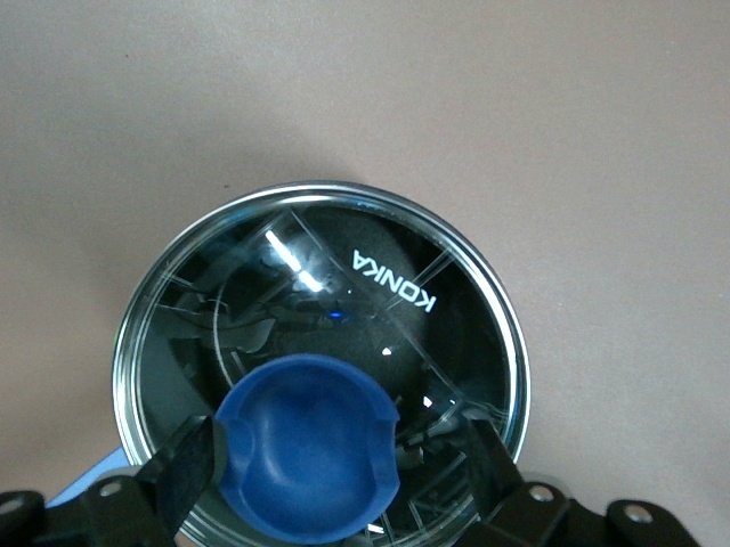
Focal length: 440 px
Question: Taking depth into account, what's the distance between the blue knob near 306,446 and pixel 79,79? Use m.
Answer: approx 0.240 metres

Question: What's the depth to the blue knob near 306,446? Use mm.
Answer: 150 millimetres, roughly.

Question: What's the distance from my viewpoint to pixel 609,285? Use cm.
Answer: Estimated at 26.3 centimetres.

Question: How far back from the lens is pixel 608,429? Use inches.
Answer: Roughly 10.8 inches from the viewpoint.

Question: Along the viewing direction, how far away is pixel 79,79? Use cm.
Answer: It's about 24.6 centimetres away.

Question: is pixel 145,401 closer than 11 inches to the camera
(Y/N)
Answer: Y

